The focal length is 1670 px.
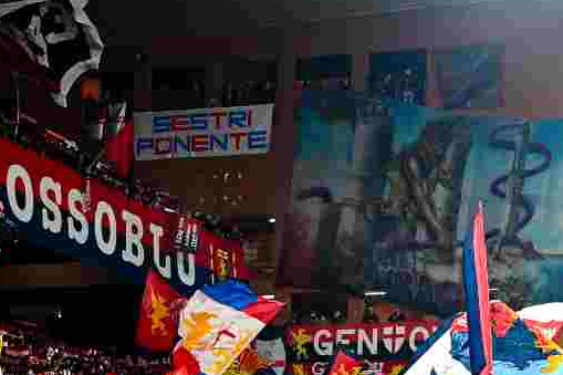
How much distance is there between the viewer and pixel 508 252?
4042 cm

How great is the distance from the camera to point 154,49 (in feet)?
153

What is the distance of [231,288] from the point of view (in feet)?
92.1

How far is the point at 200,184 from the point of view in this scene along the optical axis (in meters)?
45.9

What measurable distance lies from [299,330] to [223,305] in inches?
588

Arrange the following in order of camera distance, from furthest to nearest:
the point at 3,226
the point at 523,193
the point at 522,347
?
the point at 523,193 > the point at 3,226 > the point at 522,347

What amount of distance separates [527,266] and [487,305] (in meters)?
22.7

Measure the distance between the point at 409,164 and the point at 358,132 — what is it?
1.69m

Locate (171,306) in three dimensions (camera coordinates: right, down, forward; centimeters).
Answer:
(-213, 233, 3265)

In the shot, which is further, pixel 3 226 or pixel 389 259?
pixel 389 259

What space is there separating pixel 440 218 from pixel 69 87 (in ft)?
36.8

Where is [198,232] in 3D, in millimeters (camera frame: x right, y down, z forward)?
(-1924, 1057, 38962)

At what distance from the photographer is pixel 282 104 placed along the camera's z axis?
45516 mm

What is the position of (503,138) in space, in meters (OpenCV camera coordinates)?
(5.47, -1.20, 40.87)

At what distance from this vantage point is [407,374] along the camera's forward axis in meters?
25.9

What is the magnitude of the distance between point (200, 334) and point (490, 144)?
15.3 m

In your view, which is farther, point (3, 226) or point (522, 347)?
point (3, 226)

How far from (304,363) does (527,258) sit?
651cm

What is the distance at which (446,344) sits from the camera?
84.6 feet

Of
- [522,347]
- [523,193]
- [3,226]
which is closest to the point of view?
[522,347]

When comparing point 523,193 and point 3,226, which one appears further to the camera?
point 523,193

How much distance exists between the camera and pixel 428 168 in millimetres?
41015

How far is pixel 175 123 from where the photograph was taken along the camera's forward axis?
4629 cm
